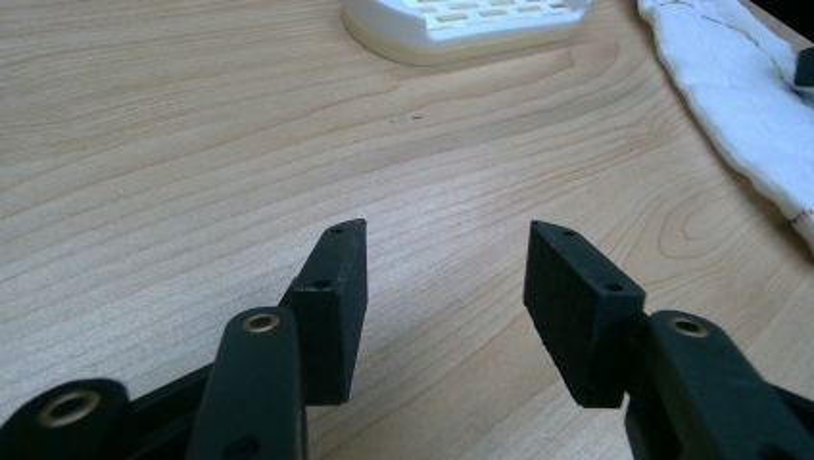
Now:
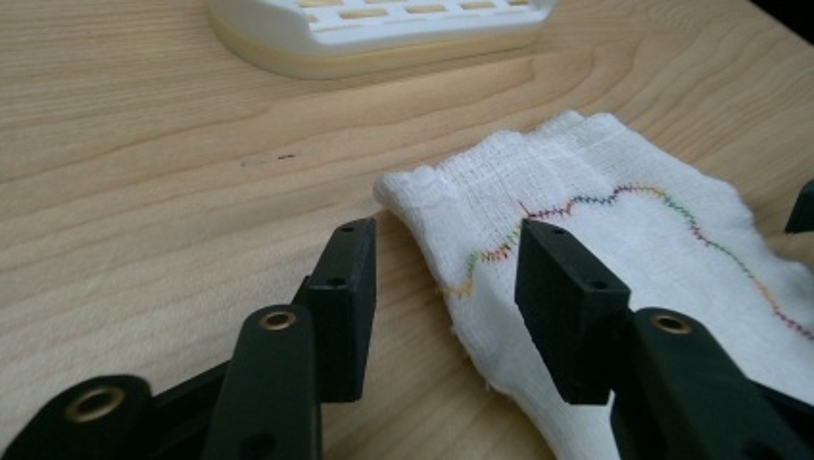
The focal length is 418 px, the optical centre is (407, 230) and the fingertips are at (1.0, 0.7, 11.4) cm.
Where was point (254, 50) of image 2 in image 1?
[382, 45]
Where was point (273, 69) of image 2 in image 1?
[395, 59]
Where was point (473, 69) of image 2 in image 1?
[528, 58]
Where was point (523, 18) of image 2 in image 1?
[564, 18]
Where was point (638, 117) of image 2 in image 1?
[654, 94]
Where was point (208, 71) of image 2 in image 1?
[352, 61]
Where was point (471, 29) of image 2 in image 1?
[529, 27]
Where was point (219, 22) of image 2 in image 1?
[357, 25]
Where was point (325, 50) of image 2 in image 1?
[434, 44]
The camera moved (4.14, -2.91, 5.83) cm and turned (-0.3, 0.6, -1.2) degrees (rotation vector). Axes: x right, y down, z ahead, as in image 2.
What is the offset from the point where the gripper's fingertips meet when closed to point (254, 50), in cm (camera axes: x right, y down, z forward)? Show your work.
Match in image 1: (382, 45)
Lens distortion: small
Without the rotation = (382, 45) rotated by (0.3, -0.6, 1.2) degrees = (381, 42)
Shift in x = 381 − 254 = 127 px
Pixels from centre = 381 − 407 = -26 px
Depth = (focal length × move right − pixels from centre × move ahead) ÷ shift = (418 × 4.14 − (-26) × 5.83) ÷ 127 = (1730.52 − (-151.58)) ÷ 127 = 1882.1 ÷ 127 = 14.8 cm
Right of the camera = (x − centre x) × depth ÷ focal length = (254 − 407) × 14.8 ÷ 418 = -5.4 cm
Down from the camera = (y − centre y) × depth ÷ focal length = (50 − 230) × 14.8 ÷ 418 = -6.4 cm
Offset = (right, down, depth) − fingertips = (-5.4, -6.4, 14.8) − (1.0, 0.7, 11.4) = (-6.4, -7.1, 3.4) cm
Would the fingertips close on that exact spot? no
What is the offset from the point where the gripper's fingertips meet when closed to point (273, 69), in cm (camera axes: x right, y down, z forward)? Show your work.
Match in image 1: (395, 59)
Lens distortion: small
Without the rotation = (395, 59) rotated by (0.3, -0.6, 1.2) degrees = (394, 56)
Shift in x = 394 − 273 = 121 px
Pixels from centre = 394 − 407 = -13 px
Depth = (focal length × move right − pixels from centre × move ahead) ÷ shift = (418 × 4.14 − (-13) × 5.83) ÷ 121 = (1730.52 − (-75.79)) ÷ 121 = 1806.31 ÷ 121 = 14.9 cm
Right of the camera = (x − centre x) × depth ÷ focal length = (273 − 407) × 14.9 ÷ 418 = -4.8 cm
Down from the camera = (y − centre y) × depth ÷ focal length = (69 − 230) × 14.9 ÷ 418 = -5.7 cm
Offset = (right, down, depth) − fingertips = (-4.8, -5.7, 14.9) − (1.0, 0.7, 11.4) = (-5.8, -6.4, 3.5) cm
Would the fingertips close on that exact spot? no
